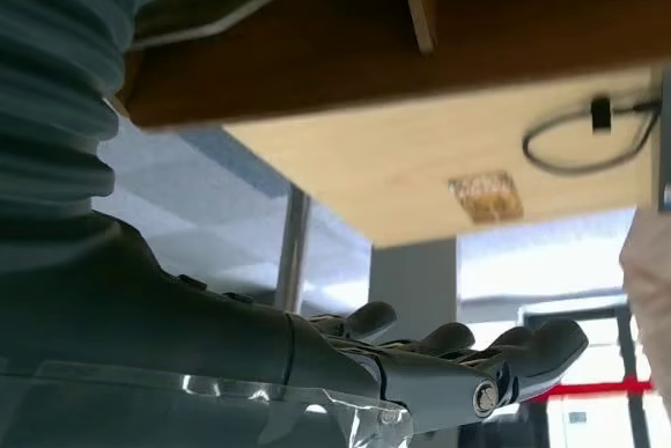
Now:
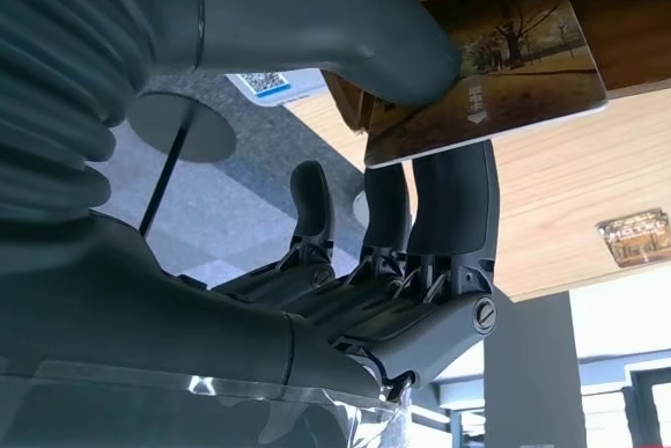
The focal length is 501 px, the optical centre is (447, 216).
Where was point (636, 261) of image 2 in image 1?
[487, 218]
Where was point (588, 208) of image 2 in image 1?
[435, 165]
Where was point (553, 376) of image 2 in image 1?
[431, 317]
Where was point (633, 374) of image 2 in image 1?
[526, 316]
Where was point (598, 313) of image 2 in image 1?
[498, 258]
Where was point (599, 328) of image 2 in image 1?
[498, 272]
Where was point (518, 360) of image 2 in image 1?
[400, 300]
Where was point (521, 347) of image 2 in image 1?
[404, 288]
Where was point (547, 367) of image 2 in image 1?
[427, 308]
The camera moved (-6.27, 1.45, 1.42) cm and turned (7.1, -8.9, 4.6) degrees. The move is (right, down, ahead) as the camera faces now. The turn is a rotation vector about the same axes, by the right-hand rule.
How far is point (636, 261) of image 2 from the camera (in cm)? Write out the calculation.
Match in image 1: (487, 218)
Lens distortion: small
With the camera's turn undone = (487, 218) rotated by (-7.1, 8.9, -4.6) degrees = (570, 275)
Disparity in x = 570 − 636 = -66 px
Pixels from centre = 570 − 447 = 123 px
Depth = (focal length × move right − pixels from centre × move ahead) / disparity = (501 × (-6.27) − 123 × 1.42) / (-66) = (-3141.27 − 174.66) / (-66) = -3315.93 / (-66) = 50.2 cm
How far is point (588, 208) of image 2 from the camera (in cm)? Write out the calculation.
Match in image 1: (435, 165)
Lens distortion: small
With the camera's turn undone = (435, 165) rotated by (-7.1, 8.9, -4.6) degrees = (512, 225)
Disparity in x = 512 − 588 = -76 px
Pixels from centre = 512 − 447 = 65 px
Depth = (focal length × move right − pixels from centre × move ahead) / disparity = (501 × (-6.27) − 65 × 1.42) / (-76) = (-3141.27 − 92.3) / (-76) = -3233.57 / (-76) = 42.5 cm
